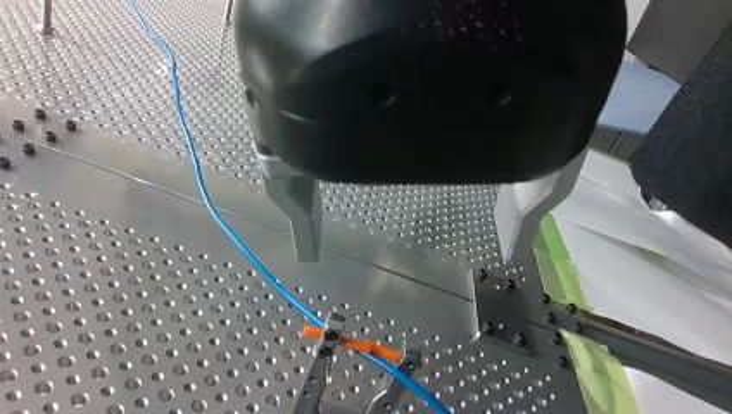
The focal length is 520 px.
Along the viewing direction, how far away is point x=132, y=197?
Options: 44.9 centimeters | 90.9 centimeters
44.9 centimeters
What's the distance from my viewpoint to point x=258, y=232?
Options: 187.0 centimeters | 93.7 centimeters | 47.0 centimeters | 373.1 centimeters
47.0 centimeters
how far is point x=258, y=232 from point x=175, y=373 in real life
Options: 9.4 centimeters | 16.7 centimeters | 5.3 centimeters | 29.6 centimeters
16.7 centimeters
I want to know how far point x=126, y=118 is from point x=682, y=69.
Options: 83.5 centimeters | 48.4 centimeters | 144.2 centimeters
144.2 centimeters
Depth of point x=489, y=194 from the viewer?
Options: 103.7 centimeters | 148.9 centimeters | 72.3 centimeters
72.3 centimeters
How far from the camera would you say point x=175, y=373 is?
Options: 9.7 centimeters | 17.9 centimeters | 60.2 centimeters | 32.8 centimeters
32.8 centimeters
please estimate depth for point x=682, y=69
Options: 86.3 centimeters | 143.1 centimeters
143.1 centimeters
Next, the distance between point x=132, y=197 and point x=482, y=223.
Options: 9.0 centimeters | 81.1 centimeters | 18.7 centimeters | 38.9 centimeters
38.9 centimeters
